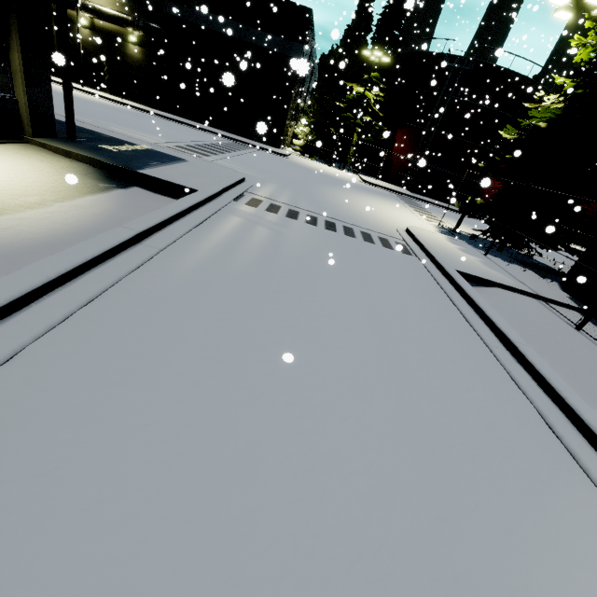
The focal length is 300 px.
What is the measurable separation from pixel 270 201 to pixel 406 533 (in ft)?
35.2

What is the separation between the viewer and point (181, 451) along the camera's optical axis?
2.55 metres

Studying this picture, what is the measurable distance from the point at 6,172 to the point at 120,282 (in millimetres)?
4808

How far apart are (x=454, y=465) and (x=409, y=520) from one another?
0.97m

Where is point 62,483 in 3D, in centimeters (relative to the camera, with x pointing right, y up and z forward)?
(-169, -132, 213)

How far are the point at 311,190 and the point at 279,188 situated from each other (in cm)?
265

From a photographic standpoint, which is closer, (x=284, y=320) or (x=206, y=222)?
(x=284, y=320)

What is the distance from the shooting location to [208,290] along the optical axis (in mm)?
4816

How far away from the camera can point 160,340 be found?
358 cm

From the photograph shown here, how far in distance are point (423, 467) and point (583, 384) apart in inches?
218

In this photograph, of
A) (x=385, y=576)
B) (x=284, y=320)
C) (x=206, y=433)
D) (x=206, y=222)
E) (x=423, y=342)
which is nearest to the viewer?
(x=385, y=576)

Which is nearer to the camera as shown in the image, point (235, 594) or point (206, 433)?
point (235, 594)

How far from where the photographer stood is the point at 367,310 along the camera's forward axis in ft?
19.1

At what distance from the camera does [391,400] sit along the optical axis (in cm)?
383

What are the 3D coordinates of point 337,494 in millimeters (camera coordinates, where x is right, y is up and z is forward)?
(338, -1714, 2605)

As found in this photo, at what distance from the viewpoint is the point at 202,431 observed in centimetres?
276

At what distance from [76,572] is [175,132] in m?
23.8

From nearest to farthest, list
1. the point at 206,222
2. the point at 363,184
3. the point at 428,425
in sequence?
1. the point at 428,425
2. the point at 206,222
3. the point at 363,184

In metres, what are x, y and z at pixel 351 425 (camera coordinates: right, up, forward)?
(0.58, -1.41, 3.31)

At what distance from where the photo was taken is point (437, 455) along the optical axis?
329 cm

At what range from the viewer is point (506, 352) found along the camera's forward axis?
580 centimetres

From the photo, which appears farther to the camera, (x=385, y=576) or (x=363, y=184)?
(x=363, y=184)

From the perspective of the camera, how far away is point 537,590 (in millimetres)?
2406
